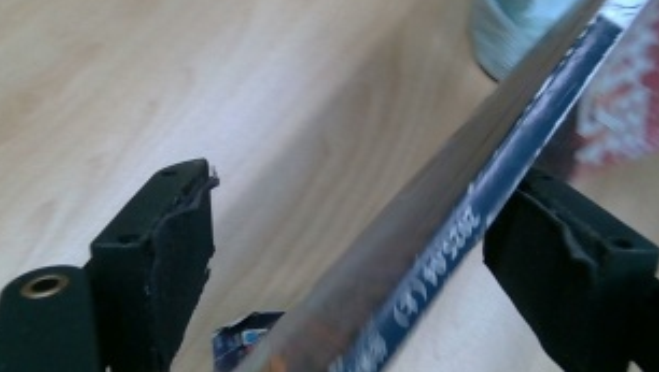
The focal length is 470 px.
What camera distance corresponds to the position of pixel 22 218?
246 millimetres

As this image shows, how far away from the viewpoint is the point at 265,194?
27.7 cm

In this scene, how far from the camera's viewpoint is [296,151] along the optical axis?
290mm

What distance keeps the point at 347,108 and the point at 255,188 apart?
0.083m

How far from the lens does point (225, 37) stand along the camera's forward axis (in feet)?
1.027

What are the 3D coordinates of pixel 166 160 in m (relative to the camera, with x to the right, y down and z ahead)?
(-0.097, -0.015, 0.273)

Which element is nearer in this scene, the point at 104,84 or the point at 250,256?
the point at 250,256

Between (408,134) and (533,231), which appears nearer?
(533,231)

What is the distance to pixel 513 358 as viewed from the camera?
10.52 inches

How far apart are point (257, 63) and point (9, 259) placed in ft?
0.610

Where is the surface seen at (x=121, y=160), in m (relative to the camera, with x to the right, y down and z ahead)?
(-0.123, -0.015, 0.268)

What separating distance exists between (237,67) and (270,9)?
56mm

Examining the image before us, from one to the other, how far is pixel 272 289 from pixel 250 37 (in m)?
0.172

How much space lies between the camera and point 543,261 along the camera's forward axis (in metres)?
0.082

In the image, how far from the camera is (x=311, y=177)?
0.937 ft

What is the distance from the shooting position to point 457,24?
1.159 ft

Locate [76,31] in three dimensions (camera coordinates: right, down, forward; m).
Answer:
(-0.168, -0.103, 0.294)

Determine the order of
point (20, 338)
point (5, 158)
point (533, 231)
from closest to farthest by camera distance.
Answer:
1. point (20, 338)
2. point (533, 231)
3. point (5, 158)

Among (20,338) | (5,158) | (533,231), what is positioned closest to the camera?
(20,338)

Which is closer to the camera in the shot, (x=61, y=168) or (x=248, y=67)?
(x=61, y=168)

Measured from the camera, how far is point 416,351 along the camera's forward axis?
25.9cm

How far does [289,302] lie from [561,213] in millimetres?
196

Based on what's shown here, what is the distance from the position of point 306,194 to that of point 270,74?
3.48 inches
